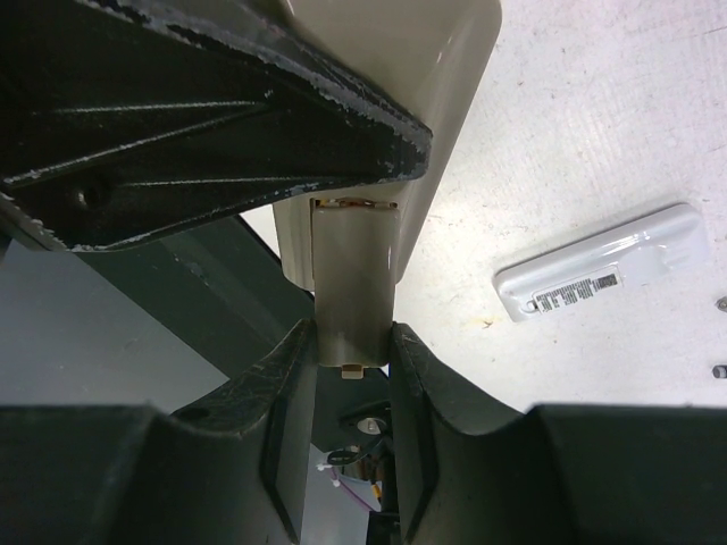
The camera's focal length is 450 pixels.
> Camera-to-narrower beige strip @ (354,273) range?
It's 127 millimeters away.
> does point (166,420) sit closer to the lens than point (251,70) does
True or false?
True
> Need depth of point (210,286) from the camera.
Somewhere near 356 millimeters.
> Which is closer to the camera if you compare point (481,225) and point (364,106)?
That's point (364,106).
> At what distance from the camera does point (623,119) appear?
Close to 249 millimeters.
> How far does the camera sit from point (180,346)?
That's 410 millimeters.
> How far apart, point to point, are the narrower beige strip @ (354,273) and point (364,106)?
Around 54 millimeters.
> Taking depth into account, what's the distance between point (180,346) and point (210,286)?
Roughly 92 millimeters in a straight line.
